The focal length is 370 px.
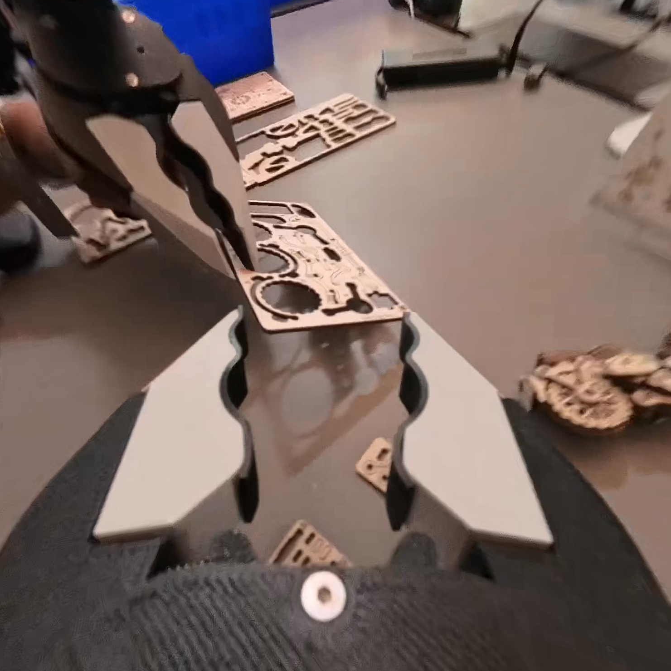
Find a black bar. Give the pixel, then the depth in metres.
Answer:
[437,73], 0.423 metres

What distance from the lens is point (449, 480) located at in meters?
0.070

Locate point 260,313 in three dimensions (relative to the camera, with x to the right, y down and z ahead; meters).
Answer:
(-0.037, -0.010, 0.182)

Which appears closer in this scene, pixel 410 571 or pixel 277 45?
pixel 410 571

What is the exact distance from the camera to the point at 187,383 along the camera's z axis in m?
0.092

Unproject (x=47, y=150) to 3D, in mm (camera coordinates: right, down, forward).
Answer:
(-181, -116, 229)

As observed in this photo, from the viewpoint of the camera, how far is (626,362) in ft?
0.601

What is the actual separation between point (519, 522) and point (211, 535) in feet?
0.180

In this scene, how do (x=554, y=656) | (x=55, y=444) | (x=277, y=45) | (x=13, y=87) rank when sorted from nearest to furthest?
(x=554, y=656)
(x=55, y=444)
(x=277, y=45)
(x=13, y=87)

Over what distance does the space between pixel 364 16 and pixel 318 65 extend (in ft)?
0.605

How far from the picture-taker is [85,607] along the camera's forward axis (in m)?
0.050

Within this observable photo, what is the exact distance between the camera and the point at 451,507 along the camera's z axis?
0.065 m

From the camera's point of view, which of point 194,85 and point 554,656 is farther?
point 194,85

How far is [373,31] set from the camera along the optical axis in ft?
1.789

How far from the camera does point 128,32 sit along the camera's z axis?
0.647 feet

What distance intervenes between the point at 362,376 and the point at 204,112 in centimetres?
17.8

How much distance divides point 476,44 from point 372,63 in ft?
0.415

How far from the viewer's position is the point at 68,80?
0.576 ft
